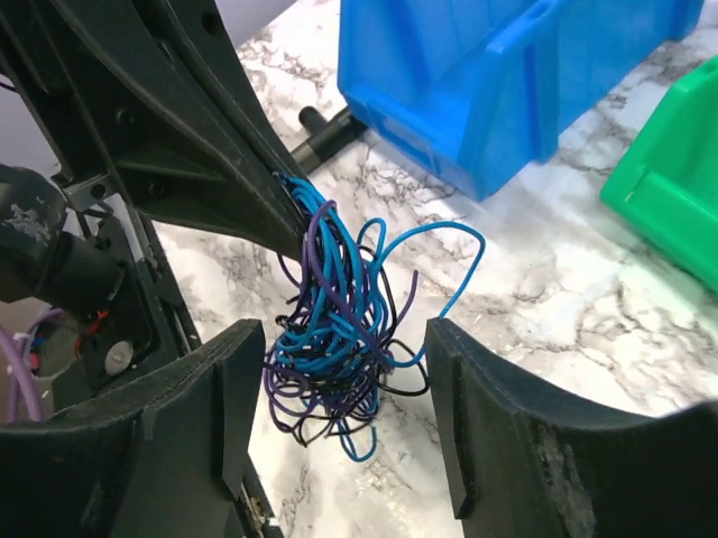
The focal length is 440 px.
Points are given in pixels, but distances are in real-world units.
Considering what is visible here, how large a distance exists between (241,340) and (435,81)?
339 millimetres

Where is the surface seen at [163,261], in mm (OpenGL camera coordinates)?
(-190, 9, -420)

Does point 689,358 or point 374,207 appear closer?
point 689,358

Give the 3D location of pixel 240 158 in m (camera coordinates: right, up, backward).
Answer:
(-0.039, 0.037, -0.143)

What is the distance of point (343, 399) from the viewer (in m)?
0.16

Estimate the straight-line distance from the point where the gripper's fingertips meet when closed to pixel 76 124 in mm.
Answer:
126

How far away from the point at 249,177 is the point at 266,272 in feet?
0.73

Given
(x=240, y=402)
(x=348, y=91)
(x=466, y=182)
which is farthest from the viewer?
(x=348, y=91)

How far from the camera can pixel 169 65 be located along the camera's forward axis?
0.447ft

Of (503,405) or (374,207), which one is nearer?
(503,405)

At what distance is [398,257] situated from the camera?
0.32 metres

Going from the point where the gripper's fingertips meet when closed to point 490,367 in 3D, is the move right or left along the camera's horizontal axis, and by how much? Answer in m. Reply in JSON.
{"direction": "right", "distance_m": 0.034}

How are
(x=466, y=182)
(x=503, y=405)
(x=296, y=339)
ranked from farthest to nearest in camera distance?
(x=466, y=182), (x=296, y=339), (x=503, y=405)

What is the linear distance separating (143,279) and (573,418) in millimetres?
425

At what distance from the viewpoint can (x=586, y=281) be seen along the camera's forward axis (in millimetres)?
260

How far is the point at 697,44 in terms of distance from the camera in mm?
307

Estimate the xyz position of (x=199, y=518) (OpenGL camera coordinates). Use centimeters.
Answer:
(-3.2, -4.9, -8.7)

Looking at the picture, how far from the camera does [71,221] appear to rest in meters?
0.50

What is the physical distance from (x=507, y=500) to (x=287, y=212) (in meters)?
0.11

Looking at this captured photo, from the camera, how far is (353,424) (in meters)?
0.27

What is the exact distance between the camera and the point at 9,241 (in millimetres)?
309

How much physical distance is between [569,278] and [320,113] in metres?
0.27

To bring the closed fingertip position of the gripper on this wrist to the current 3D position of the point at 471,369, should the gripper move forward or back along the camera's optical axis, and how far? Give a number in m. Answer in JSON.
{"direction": "back", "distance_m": 0.054}

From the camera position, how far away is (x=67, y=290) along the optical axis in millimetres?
370

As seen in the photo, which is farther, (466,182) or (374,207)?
(374,207)

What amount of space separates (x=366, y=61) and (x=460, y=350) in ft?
0.96

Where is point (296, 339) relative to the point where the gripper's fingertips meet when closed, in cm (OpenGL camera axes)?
(-1.7, -0.4, -0.5)
